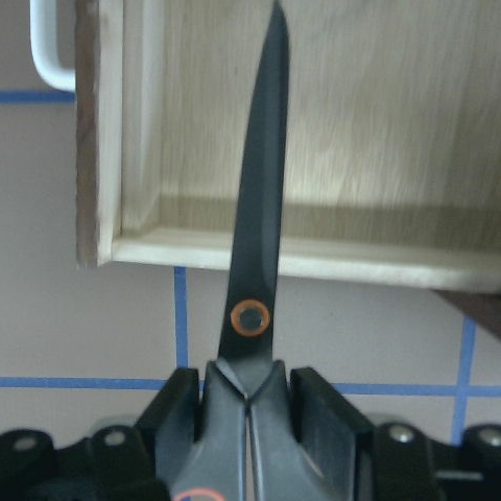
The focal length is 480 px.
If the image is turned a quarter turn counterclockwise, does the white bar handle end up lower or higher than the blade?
lower
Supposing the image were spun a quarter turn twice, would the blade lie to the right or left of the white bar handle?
left
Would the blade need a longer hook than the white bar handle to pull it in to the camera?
no
